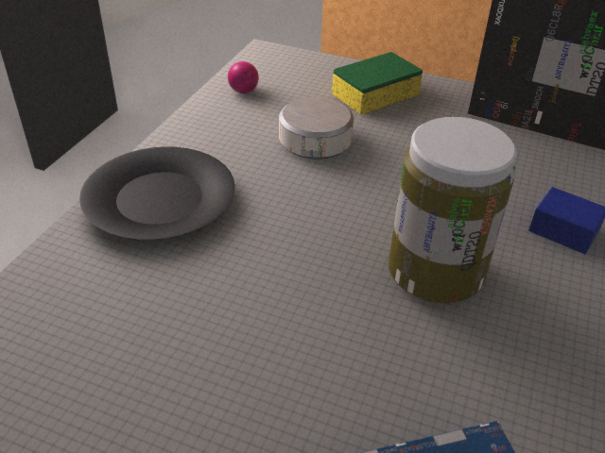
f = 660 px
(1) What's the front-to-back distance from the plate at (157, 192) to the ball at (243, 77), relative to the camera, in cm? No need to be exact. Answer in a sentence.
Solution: The front-to-back separation from the plate at (157, 192) back to the ball at (243, 77) is 14 centimeters.
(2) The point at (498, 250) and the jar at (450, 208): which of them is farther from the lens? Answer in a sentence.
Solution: In terms of distance to the camera, between the point at (498, 250) and the jar at (450, 208) the larger belongs to the point at (498, 250).
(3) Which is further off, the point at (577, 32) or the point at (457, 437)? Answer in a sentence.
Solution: Between the point at (577, 32) and the point at (457, 437), the greater distance from the camera belongs to the point at (577, 32).
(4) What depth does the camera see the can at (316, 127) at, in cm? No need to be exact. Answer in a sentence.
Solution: The can at (316, 127) sits 72 centimeters from the camera.
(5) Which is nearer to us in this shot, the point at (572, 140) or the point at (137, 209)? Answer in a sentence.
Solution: From the camera's viewpoint, the closer of the point at (572, 140) and the point at (137, 209) is the point at (137, 209).
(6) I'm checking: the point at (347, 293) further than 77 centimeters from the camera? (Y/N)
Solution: N.
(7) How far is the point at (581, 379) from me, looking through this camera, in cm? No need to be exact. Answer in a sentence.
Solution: The estimated depth of the point at (581, 379) from the camera is 51 centimeters.
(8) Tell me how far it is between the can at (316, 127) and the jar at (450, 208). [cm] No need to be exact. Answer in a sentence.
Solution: The real-world distance between the can at (316, 127) and the jar at (450, 208) is approximately 26 centimeters.
